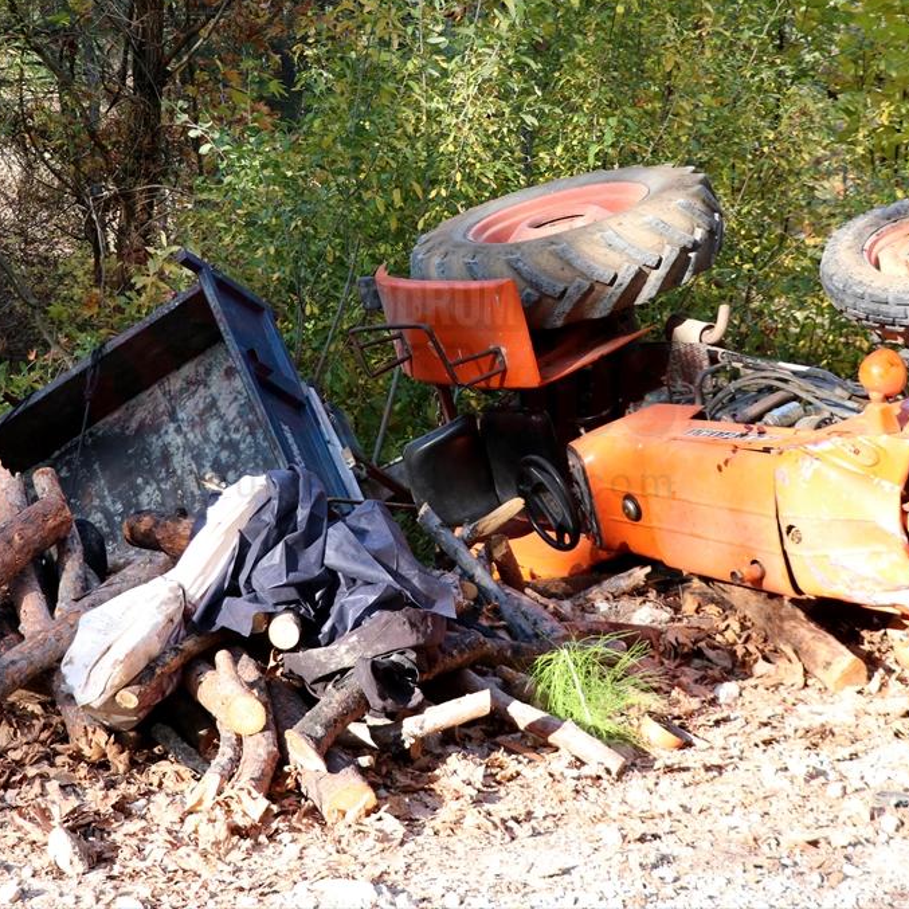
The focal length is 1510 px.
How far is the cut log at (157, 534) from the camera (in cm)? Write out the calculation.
Edge pixels: (121, 529), (191, 538)
Physical size ≈ 26.3 cm
Apparent size = sqrt((191 - 121)^2 + (538 - 529)^2) = 71 px
Depth = focal length * physical size / apparent size = 1510 * 26.3 / 71 = 559.3 cm
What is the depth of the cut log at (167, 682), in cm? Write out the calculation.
Edge pixels: (116, 726), (218, 633)
Physical size ≈ 43.1 cm
Apparent size = sqrt((218 - 116)^2 + (726 - 633)^2) = 138 px
Depth = focal length * physical size / apparent size = 1510 * 43.1 / 138 = 471.6 cm
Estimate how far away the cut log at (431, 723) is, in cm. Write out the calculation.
Edge pixels: (373, 741), (493, 701)
Physical size ≈ 39.3 cm
Apparent size = sqrt((493 - 373)^2 + (741 - 701)^2) = 126 px
Depth = focal length * physical size / apparent size = 1510 * 39.3 / 126 = 471.0 cm
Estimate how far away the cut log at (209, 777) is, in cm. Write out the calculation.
Edge pixels: (232, 732), (191, 813)
Physical size ≈ 26.6 cm
Apparent size = sqrt((232 - 191)^2 + (813 - 732)^2) = 91 px
Depth = focal length * physical size / apparent size = 1510 * 26.6 / 91 = 441.4 cm
